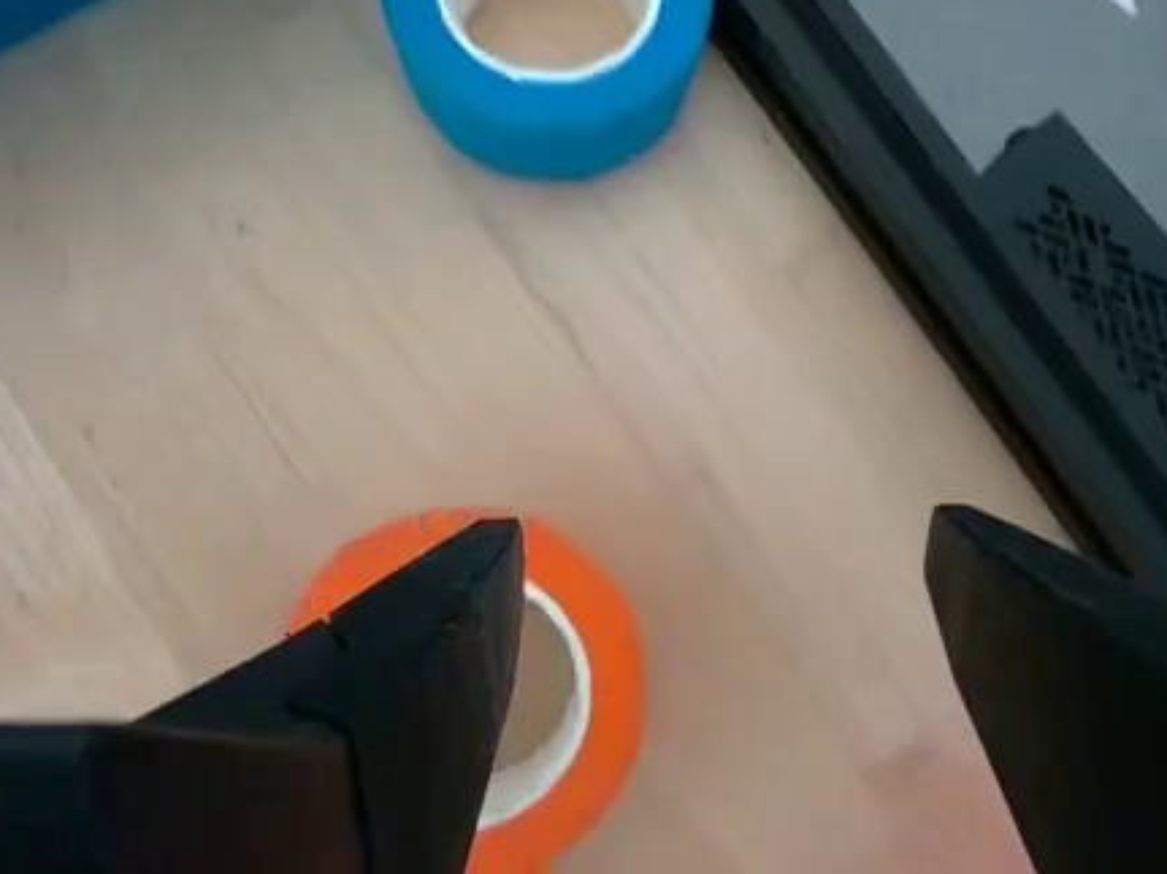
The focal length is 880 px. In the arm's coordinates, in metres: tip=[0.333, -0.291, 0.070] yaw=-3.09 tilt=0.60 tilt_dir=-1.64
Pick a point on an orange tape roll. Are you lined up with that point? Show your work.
Orange tape roll: at (605, 688)
Where the gripper would land, going straight down: (666, 561)
Error right in the picture ≈ -0.013 m
Error up in the picture ≈ -0.021 m
Picture right, in the arm's axes = (cos(yaw), sin(yaw)) = (cos(-3.09), sin(-3.09)) = (-0.999, -0.052)
Picture up, in the arm's axes = (-sin(yaw), cos(yaw)) = (0.052, -0.999)
Move = error right × picture right + error up × picture up = -0.013 × (-0.999, -0.052) + (-0.021) × (0.052, -0.999) = (0.012, 0.022) m
Goal = tip + move = (0.333, -0.291) + (0.012, 0.022) = (0.345, -0.269) m
Length of the move = √(0.012² + 0.022²) = 0.025 m
Lined up (within 0.02 m)? 0.025 ≥ 0.02, so no
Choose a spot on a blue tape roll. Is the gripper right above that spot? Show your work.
Blue tape roll: at (548, 23)
Where the gripper would land, going straight down: (666, 561)
Error right in the picture ≈ -0.026 m
Error up in the picture ≈ 0.114 m
Picture right, in the arm's axes = (cos(yaw), sin(yaw)) = (cos(-3.09), sin(-3.09)) = (-0.999, -0.052)
Picture up, in the arm's axes = (-sin(yaw), cos(yaw)) = (0.052, -0.999)
Move = error right × picture right + error up × picture up = -0.026 × (-0.999, -0.052) + 0.114 × (0.052, -0.999) = (0.032, -0.113) m
Goal = tip + move = (0.333, -0.291) + (0.032, -0.113) = (0.365, -0.404) m
Length of the move = √(0.032² + (-0.113)²) = 0.117 m
Lined up (within 0.02 m)? 0.117 ≥ 0.02, so no
